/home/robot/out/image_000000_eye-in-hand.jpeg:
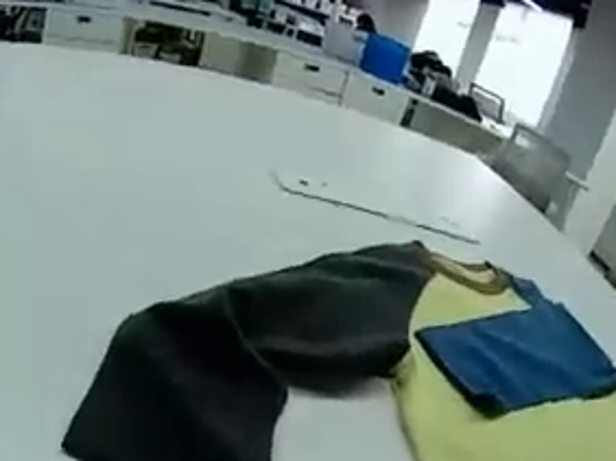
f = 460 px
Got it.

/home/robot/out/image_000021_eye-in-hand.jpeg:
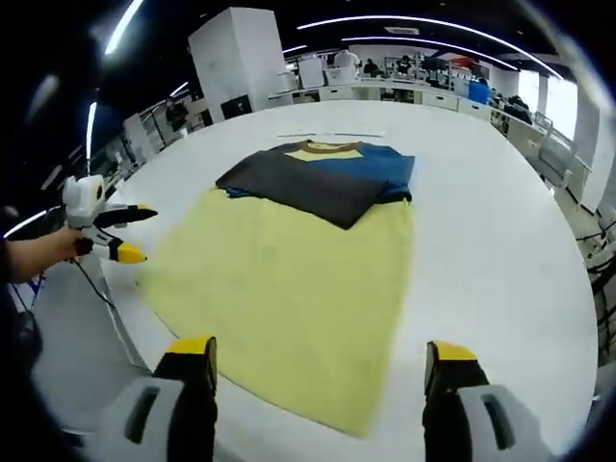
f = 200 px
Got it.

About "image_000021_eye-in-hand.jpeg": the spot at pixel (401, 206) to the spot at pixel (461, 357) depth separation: 152mm
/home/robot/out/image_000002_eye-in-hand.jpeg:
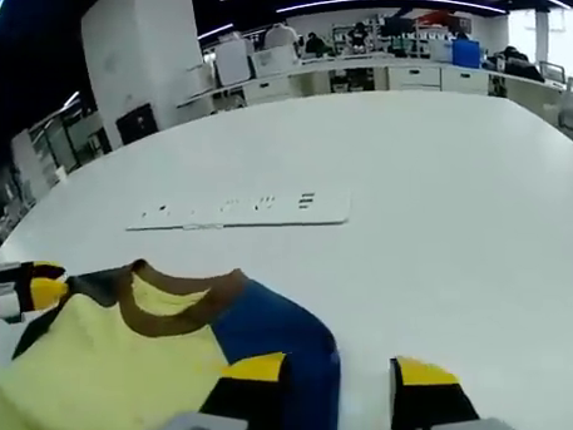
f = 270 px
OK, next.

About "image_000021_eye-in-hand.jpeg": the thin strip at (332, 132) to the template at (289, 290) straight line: 428mm
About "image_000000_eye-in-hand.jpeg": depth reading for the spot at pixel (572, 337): 456mm
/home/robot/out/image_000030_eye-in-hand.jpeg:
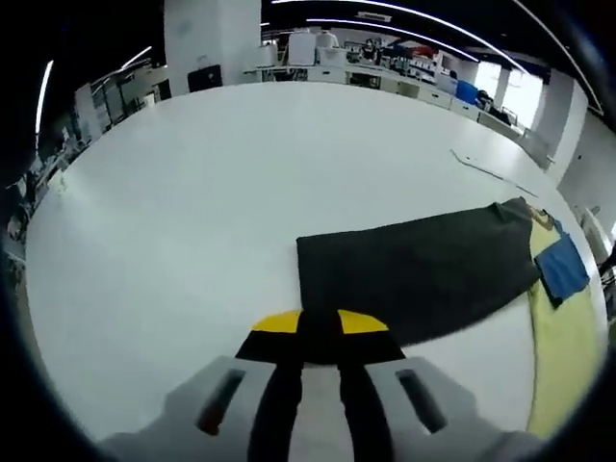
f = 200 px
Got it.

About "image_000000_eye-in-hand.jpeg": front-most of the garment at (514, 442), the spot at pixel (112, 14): the garment at (514, 442)
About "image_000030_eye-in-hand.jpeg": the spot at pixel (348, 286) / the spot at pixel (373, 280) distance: 20mm
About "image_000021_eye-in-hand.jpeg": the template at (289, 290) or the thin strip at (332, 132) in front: the template
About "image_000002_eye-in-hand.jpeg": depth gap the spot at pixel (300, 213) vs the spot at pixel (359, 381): 131mm
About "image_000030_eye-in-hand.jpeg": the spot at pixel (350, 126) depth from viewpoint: 360mm
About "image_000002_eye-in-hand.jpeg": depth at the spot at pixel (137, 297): 194mm
